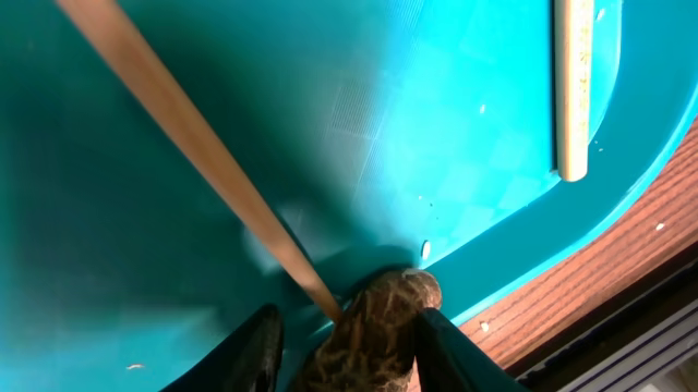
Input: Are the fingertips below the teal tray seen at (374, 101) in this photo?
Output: Yes.
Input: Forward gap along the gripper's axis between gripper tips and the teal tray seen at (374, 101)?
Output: I'd say 11 mm.
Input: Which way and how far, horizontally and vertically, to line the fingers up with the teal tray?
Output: You'd go 6 mm right and 56 mm up.
